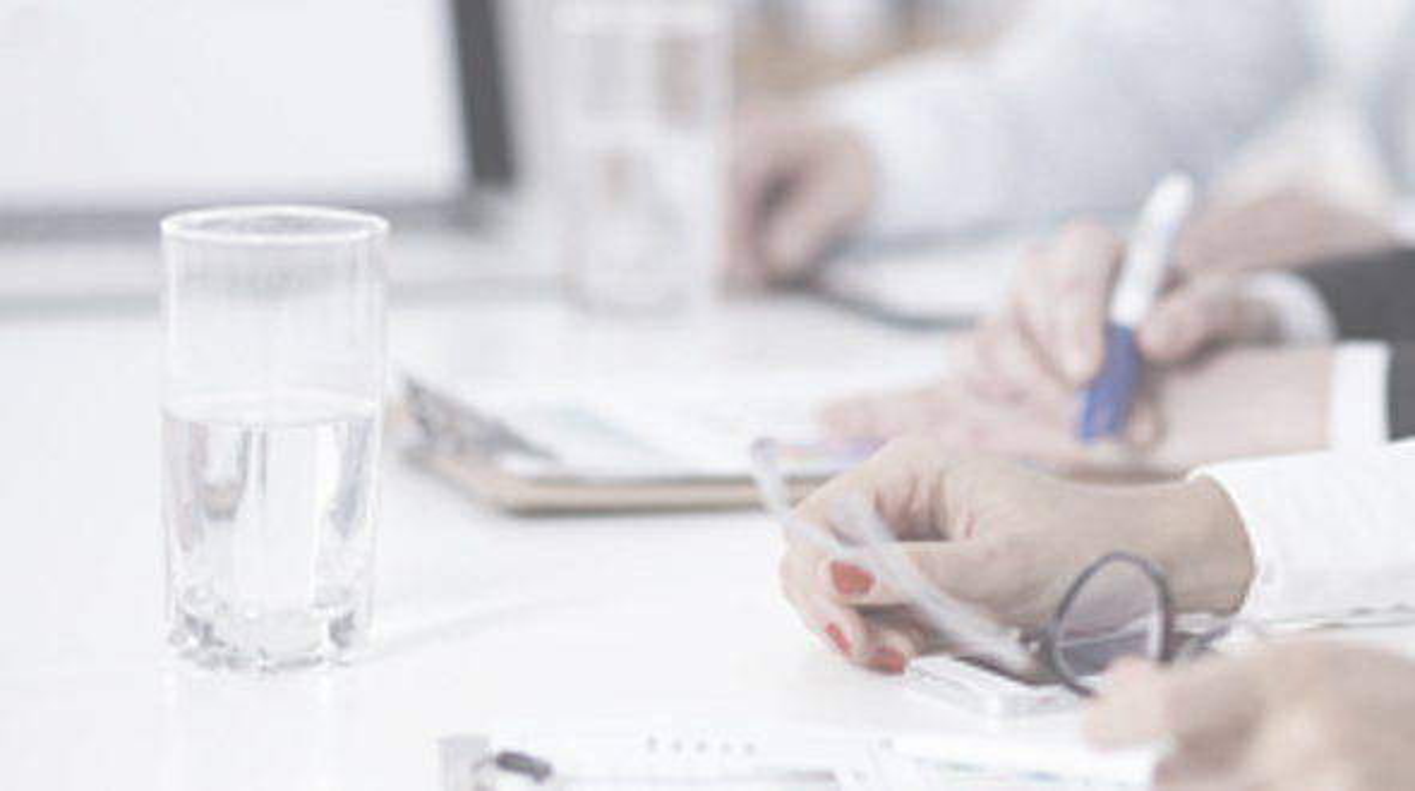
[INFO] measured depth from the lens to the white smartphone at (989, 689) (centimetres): 89
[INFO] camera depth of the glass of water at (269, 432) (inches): 36
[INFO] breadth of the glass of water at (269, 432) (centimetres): 7
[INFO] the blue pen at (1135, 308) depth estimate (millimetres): 1180
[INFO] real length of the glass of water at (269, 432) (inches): 6
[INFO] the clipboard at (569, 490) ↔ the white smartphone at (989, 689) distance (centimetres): 25
